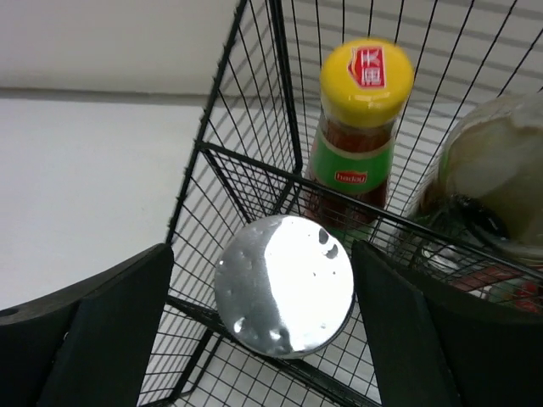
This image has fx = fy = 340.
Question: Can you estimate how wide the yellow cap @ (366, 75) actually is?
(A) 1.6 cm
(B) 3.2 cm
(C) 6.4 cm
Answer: (B)

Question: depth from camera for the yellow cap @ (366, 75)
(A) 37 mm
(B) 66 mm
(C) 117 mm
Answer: (C)

